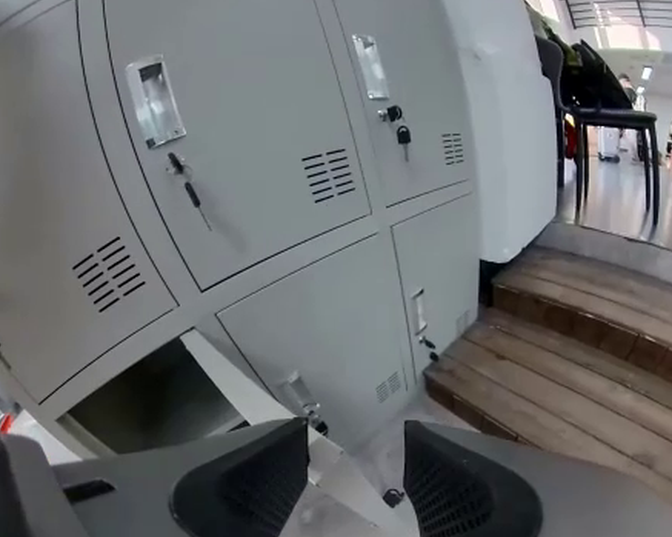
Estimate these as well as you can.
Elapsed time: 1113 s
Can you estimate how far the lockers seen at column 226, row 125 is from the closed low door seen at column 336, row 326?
32.0 centimeters
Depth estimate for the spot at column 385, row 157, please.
35.7 centimeters
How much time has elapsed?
1113 seconds have elapsed.
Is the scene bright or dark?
Bright
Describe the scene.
A gripper with black fingertips faces a bank of grey metal lockers with keys hanging from their locks, and one lower door stands open. To the right, wooden steps lead up to a brightly lit room with a dark chair. The view is tilted and curved by a wide-angle lens.
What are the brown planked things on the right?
They are wooden steps.
